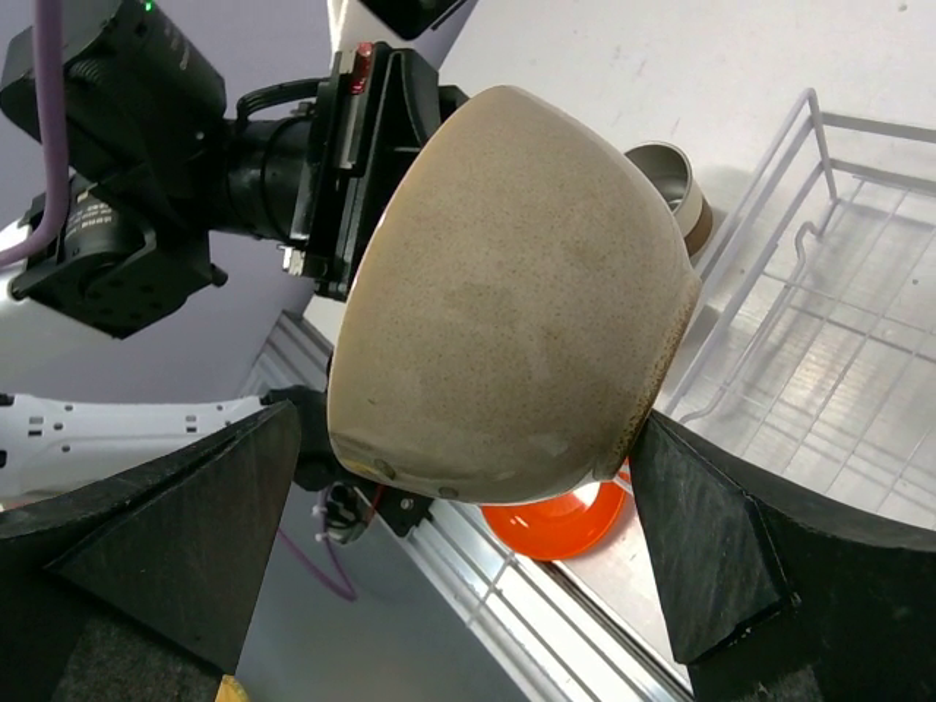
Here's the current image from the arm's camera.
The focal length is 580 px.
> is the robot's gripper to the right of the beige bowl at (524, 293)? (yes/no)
No.
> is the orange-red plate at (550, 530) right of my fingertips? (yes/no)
Yes.
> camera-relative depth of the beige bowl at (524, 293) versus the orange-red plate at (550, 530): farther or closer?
Closer.
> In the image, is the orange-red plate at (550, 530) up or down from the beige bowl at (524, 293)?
Down.
